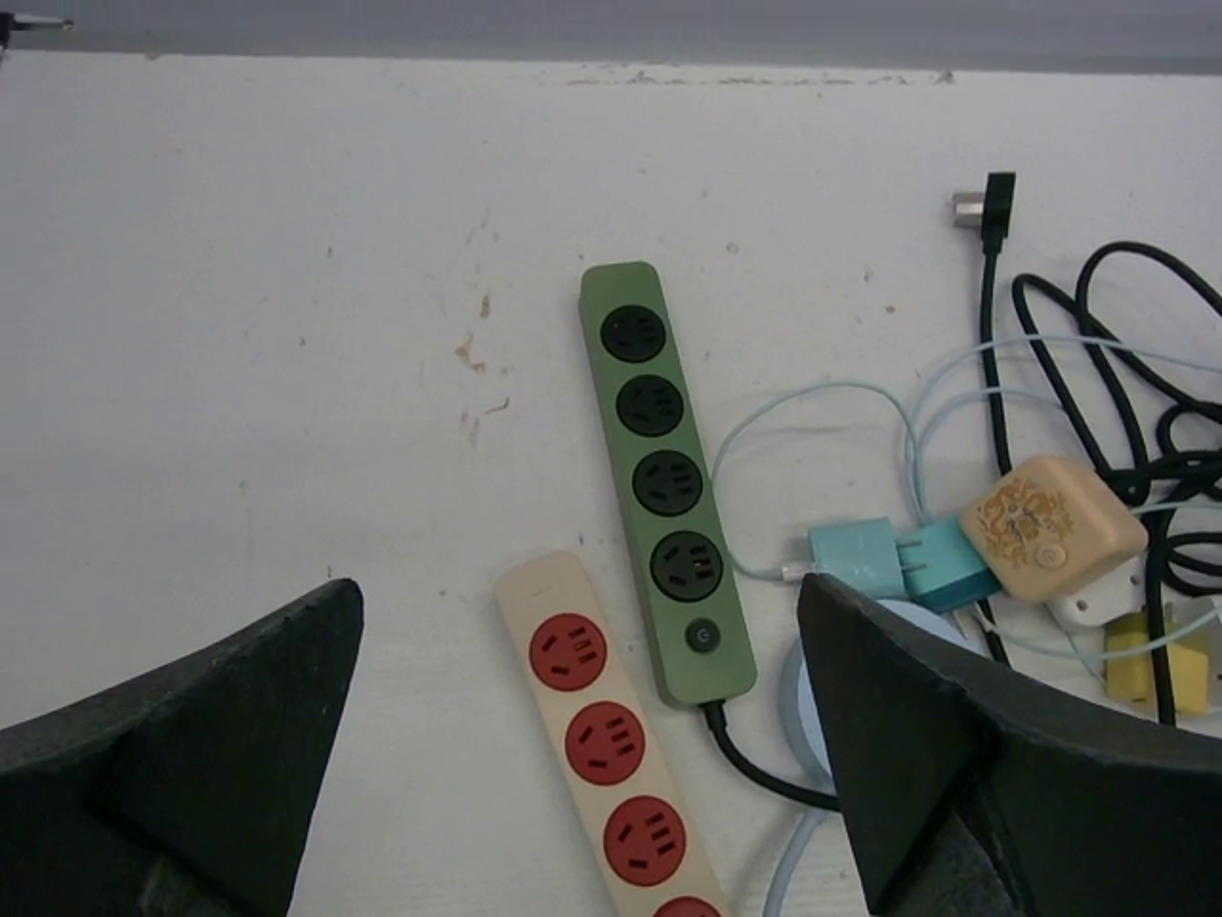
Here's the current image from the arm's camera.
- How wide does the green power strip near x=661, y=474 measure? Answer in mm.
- ~46mm
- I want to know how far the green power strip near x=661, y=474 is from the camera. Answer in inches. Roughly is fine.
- ~15in
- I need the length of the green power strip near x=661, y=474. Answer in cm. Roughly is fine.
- ~24cm
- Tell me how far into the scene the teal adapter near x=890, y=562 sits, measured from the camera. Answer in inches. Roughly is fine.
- ~15in
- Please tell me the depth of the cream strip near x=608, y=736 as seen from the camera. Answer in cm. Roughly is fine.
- ~34cm
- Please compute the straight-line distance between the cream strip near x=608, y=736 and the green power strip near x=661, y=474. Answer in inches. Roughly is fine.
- ~5in
